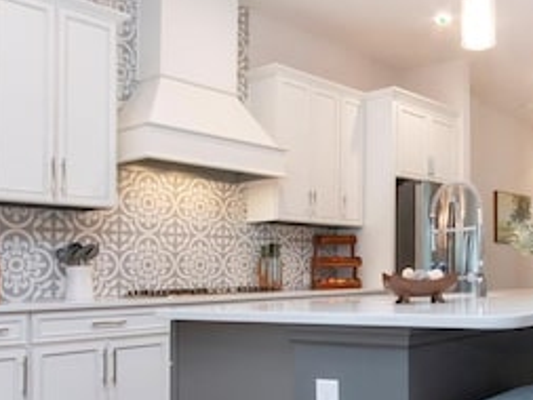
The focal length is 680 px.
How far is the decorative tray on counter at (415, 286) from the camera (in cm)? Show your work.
Opposite edges: (383, 282), (457, 282)
Physical span ≈ 26.3 cm
Apparent span = 457 - 383 = 74 px
Depth = focal length * physical span / apparent span = 680 * 26.3 / 74 = 241.7 cm
